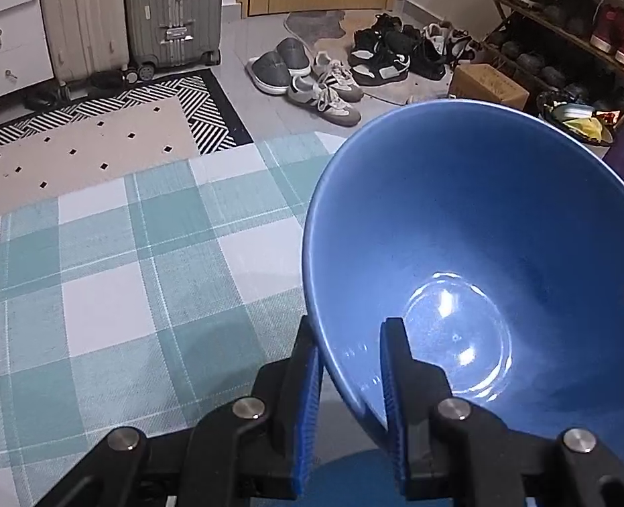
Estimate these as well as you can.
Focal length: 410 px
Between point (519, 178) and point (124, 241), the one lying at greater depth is point (124, 241).
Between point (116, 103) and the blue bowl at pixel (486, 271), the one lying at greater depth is point (116, 103).
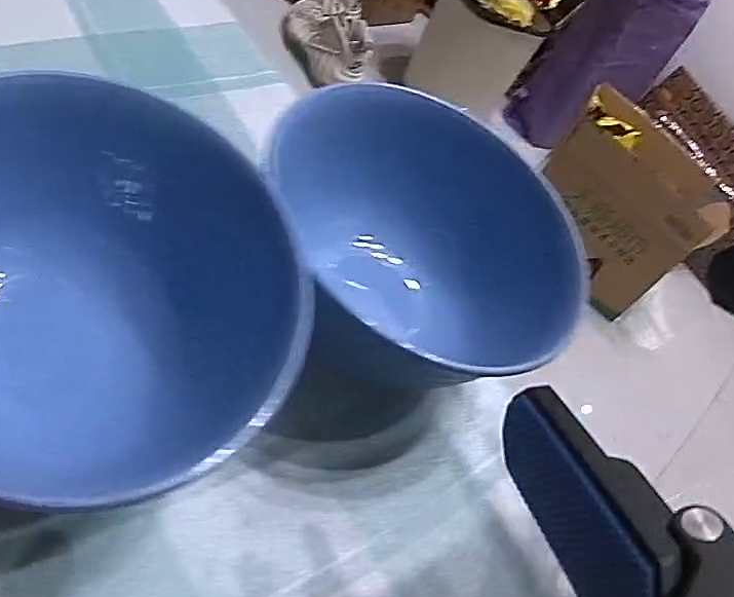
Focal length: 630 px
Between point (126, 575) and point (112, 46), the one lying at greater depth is point (112, 46).
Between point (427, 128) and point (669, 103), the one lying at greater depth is point (669, 103).
